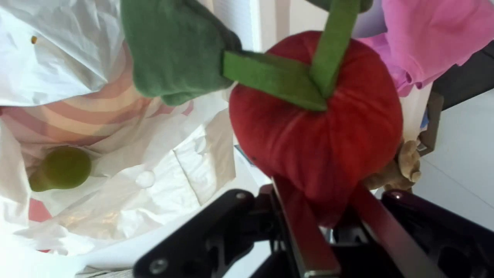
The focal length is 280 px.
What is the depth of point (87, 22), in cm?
36.2
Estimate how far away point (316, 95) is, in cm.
11.1
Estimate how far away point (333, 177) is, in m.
0.109
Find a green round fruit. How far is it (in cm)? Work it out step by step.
Pixel: (66, 168)
Edges: (58, 147), (62, 189)
Apparent span = √((62 − 58)² + (189 − 147)²) = 42 px
Real span ≈ 6.9 cm
Depth = focal length × real span ÷ apparent span = 280 × 6.9 ÷ 42 = 46.0 cm
